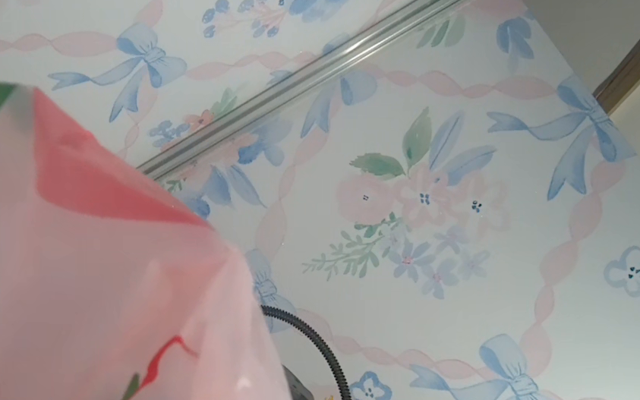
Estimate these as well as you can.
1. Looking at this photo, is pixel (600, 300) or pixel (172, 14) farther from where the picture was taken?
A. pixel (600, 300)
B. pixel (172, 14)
A
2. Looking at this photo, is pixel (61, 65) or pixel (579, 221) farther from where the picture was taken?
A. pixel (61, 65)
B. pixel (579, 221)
B
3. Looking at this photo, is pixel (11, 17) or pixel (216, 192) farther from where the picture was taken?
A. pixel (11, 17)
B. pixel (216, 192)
B
